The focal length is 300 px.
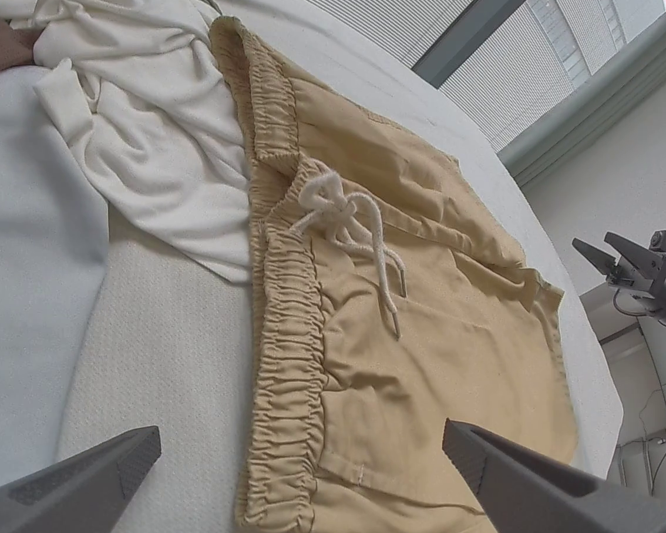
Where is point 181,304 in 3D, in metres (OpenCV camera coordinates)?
(-0.066, 0.016, 0.122)

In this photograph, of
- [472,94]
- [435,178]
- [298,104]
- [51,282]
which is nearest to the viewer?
[51,282]

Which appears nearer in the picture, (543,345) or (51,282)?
(51,282)

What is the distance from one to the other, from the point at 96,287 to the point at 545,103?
204.6 centimetres

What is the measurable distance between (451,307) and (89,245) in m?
0.265

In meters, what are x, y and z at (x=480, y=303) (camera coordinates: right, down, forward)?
(0.156, 0.038, 0.309)

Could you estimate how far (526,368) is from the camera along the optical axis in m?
0.315

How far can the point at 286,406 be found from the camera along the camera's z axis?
4.42 inches

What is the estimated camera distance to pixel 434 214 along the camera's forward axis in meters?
0.278

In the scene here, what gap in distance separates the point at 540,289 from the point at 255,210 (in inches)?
16.89

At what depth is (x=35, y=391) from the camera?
6.6 centimetres

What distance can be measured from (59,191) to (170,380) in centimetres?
9.1

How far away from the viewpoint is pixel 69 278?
91 millimetres

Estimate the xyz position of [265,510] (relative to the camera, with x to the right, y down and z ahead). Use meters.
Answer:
(-0.021, 0.086, 0.086)

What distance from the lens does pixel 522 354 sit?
329 mm

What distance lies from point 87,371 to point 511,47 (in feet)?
5.793

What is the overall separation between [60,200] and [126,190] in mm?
30

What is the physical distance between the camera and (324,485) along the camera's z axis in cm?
10.1

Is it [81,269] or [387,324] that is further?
[387,324]

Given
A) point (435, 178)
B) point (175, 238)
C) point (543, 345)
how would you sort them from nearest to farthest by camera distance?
point (175, 238) < point (435, 178) < point (543, 345)

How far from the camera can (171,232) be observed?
129mm

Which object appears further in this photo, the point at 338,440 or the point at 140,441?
the point at 338,440

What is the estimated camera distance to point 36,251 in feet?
0.273
